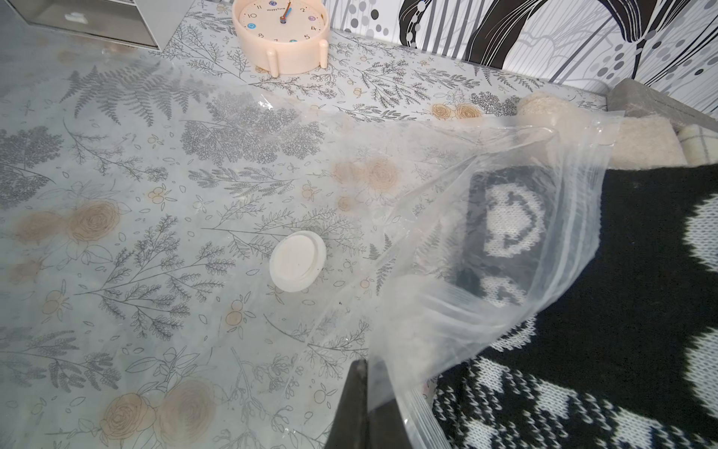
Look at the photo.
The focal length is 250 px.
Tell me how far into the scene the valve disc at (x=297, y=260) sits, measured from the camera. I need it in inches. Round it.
9 inches
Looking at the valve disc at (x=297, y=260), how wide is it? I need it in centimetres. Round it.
5 centimetres
